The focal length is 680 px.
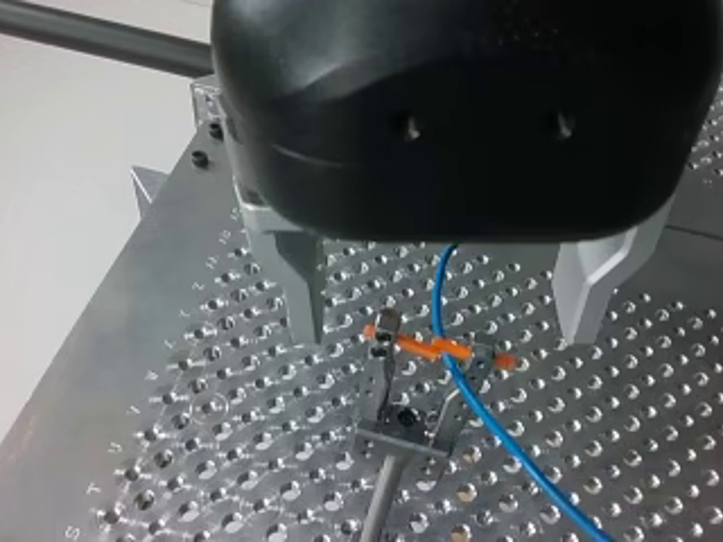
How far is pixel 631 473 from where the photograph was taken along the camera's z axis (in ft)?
1.093

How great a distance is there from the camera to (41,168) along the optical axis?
46.8 cm

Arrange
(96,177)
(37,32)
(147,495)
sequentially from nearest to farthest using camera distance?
(147,495) < (96,177) < (37,32)

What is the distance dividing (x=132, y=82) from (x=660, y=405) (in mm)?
438

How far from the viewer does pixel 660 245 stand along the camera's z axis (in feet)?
1.448

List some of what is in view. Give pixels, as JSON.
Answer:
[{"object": "blue cable", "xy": [493, 425]}]

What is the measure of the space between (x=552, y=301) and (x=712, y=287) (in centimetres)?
10.9

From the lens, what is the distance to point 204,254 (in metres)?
0.400

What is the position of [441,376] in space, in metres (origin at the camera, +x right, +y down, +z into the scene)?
(0.043, 0.056, 0.362)

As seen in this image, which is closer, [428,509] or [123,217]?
[428,509]

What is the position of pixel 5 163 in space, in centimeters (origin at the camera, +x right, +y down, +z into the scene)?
(-23.3, -7.0, 46.7)

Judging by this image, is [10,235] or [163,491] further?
[10,235]

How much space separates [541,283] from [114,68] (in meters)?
0.370

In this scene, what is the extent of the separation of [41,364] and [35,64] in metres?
0.286

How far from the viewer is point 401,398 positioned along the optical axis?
35.3 centimetres

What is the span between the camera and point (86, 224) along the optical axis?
1.423 feet

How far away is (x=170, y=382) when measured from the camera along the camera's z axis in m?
0.344

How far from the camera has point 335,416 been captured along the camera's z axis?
1.115ft
